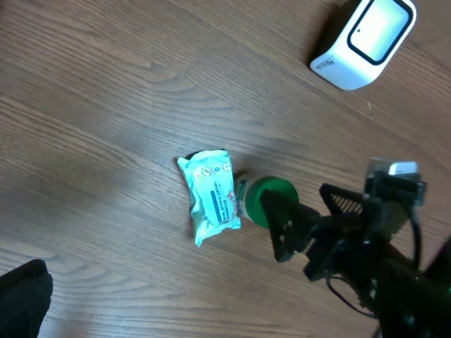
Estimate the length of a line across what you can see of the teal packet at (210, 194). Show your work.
Physical size ≈ 11.5 cm
Opposite edges: (201, 151), (219, 232)
Size in pixels = √((219 − 201)² + (232 − 151)²) = 83 px
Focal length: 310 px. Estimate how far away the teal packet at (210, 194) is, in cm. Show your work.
Depth = focal length × physical size ÷ size in pixels = 310 × 11.5 ÷ 83 = 43.0 cm
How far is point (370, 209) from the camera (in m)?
0.28
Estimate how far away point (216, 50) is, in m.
0.44
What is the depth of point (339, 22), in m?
0.45
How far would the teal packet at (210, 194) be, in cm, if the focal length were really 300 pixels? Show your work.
Depth = focal length × physical size ÷ size in pixels = 300 × 11.5 ÷ 83 = 41.6 cm
